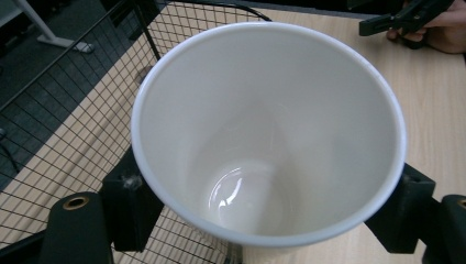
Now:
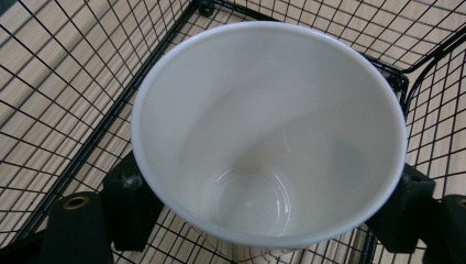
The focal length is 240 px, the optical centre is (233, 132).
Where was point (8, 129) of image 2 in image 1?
[72, 172]
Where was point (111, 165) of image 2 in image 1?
hidden
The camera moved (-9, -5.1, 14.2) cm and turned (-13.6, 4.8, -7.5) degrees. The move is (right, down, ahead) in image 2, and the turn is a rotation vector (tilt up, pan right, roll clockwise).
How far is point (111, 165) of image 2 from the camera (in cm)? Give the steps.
Match in image 1: hidden, so can't triangulate
Estimated depth ≈ 17.3 cm
